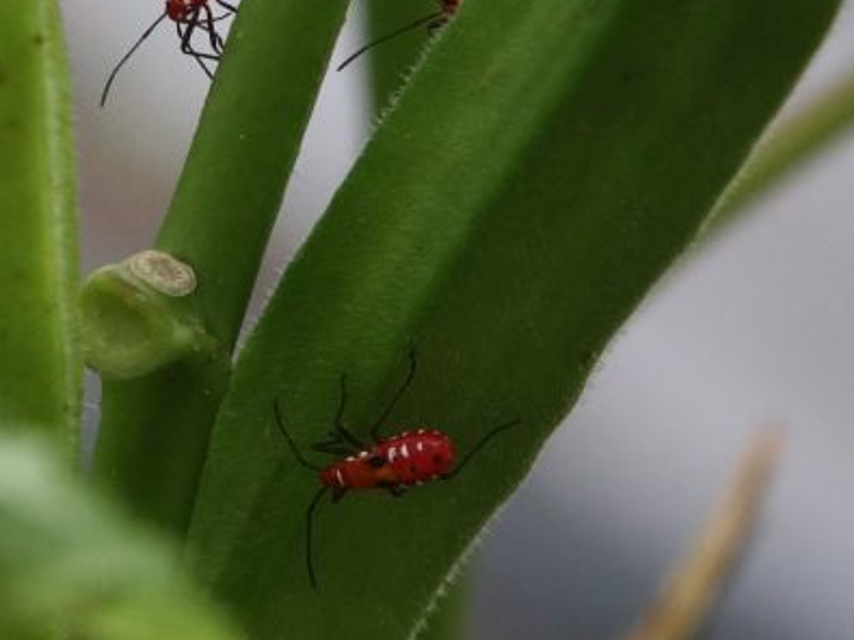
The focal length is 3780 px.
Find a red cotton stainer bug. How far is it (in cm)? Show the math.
Position in the image: (379, 459)
Opposite edges: (318, 478), (513, 416)
Span in the image = √((513 - 318)² + (478 - 416)²) = 205 px
True span ≈ 1.4 cm
Depth = focal length · true span / span in the image = 3780 · 1.4 / 205 = 25.8 cm
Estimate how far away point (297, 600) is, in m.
0.26
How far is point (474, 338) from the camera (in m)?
0.26
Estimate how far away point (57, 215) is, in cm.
24.9
